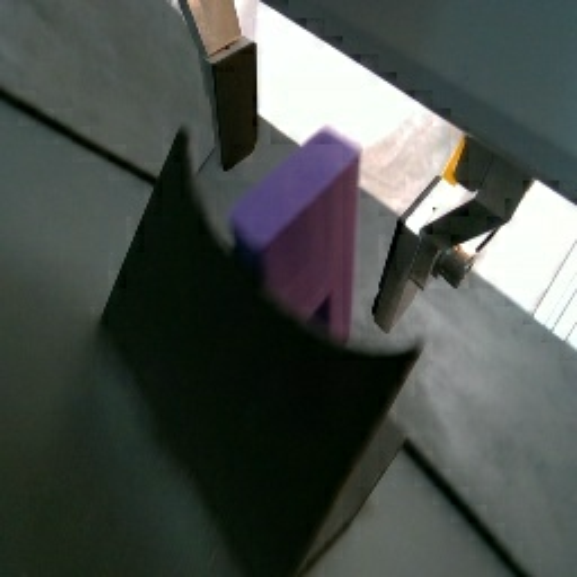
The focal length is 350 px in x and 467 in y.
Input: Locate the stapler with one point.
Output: I don't see a stapler.
Input: Please tell me whether the spot at [431, 535] or the spot at [66, 366] is farther from the camera. Use a full sentence.
Output: Checking the spot at [431, 535] against the spot at [66, 366], the farther from the camera turns out to be the spot at [431, 535].
Input: Can you tell if the fixture at [249, 402] is more than 6 inches away from the camera?
Output: no
